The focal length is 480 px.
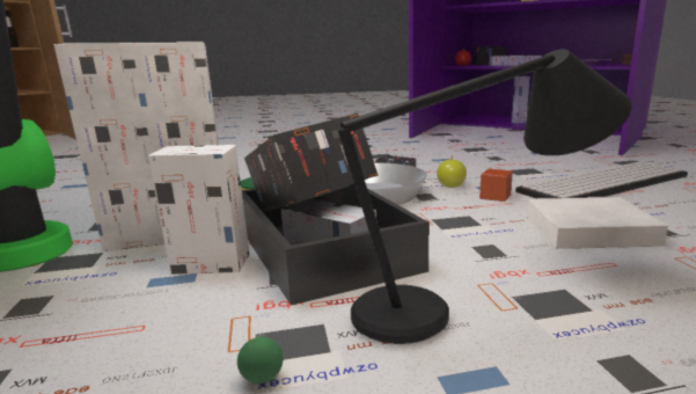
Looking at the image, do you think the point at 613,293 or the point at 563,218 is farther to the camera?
the point at 563,218

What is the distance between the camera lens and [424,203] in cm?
98.5

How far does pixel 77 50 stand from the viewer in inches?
28.69

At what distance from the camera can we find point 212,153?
0.66m

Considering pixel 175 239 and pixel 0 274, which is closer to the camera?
pixel 175 239

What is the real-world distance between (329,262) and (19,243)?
487 mm

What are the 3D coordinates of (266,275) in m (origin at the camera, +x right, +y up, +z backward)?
(-0.114, -0.111, -0.690)

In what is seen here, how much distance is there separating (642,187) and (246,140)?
50.98 inches

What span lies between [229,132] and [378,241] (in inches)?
63.30

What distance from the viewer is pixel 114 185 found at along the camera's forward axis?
30.93 inches

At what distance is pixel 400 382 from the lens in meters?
0.44

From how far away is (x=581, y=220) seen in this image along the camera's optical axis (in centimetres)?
74.2

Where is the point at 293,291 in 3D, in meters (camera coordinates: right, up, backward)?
(-0.066, -0.116, -0.597)

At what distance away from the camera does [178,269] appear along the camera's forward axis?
27.79 inches

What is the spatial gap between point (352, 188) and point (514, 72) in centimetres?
40.0

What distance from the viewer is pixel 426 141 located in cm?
166.5

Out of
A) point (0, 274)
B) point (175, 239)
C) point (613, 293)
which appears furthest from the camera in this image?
point (0, 274)
